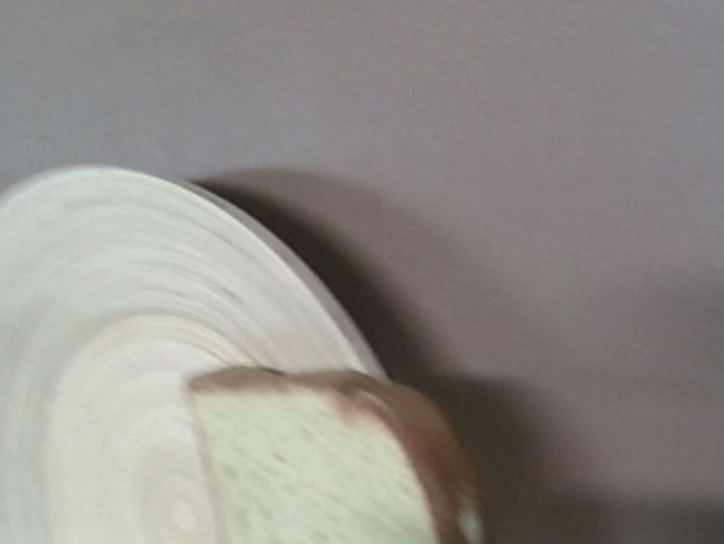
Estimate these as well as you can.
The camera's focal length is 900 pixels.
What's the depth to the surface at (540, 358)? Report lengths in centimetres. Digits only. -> 29.0
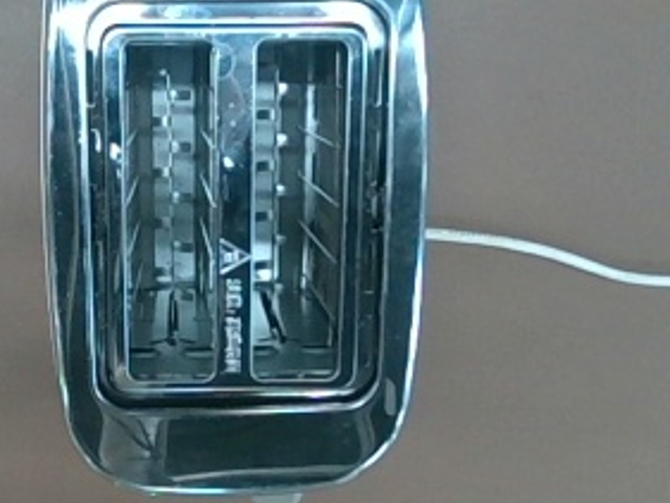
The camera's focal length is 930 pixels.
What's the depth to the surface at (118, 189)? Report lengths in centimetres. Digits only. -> 36.1
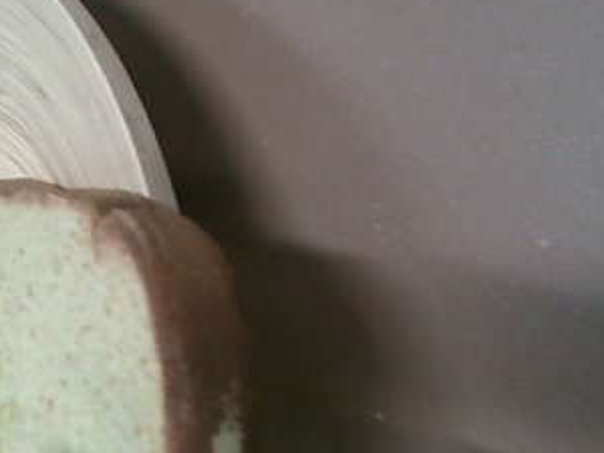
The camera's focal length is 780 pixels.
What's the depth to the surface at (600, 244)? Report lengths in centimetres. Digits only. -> 16.2
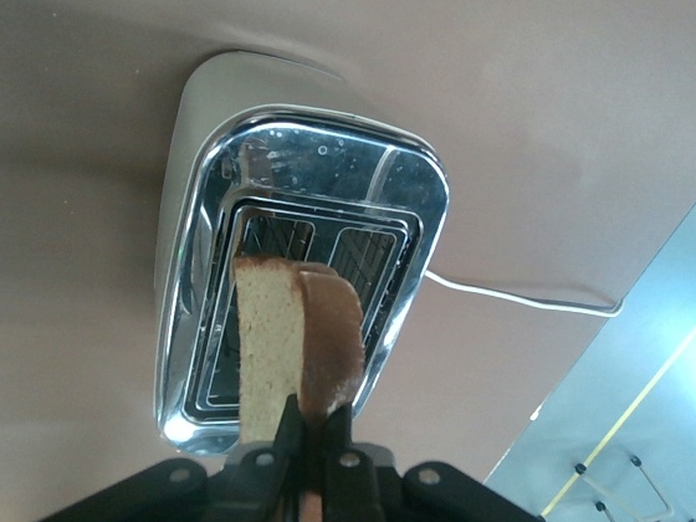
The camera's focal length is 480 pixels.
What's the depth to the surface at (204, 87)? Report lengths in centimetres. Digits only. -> 30.7
